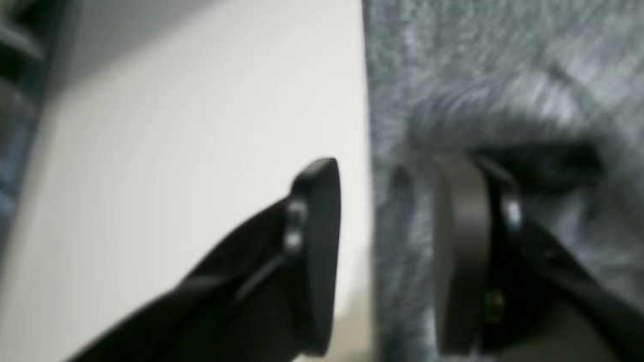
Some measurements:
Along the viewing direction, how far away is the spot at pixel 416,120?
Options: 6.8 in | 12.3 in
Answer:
6.8 in
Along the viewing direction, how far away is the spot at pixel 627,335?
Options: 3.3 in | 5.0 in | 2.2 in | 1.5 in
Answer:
2.2 in
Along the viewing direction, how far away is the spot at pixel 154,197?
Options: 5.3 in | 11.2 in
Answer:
11.2 in
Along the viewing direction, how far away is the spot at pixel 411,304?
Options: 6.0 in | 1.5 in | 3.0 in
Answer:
6.0 in
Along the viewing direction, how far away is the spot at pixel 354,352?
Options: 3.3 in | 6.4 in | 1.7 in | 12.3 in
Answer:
6.4 in
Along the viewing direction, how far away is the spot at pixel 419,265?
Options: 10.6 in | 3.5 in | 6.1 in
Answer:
6.1 in
